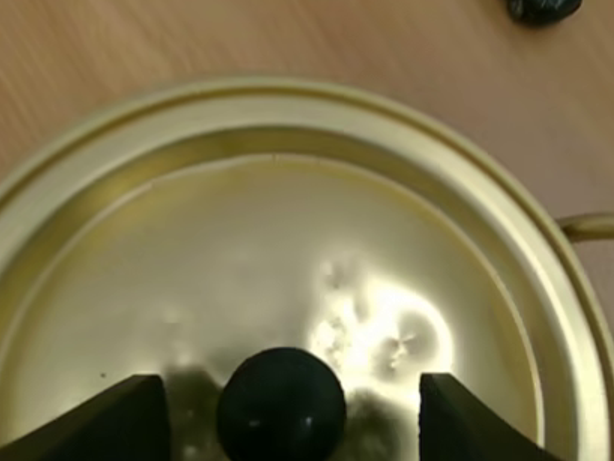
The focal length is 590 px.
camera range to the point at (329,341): 142 millimetres.
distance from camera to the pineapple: Not in this picture.
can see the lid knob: Yes.
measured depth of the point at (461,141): 158 millimetres.
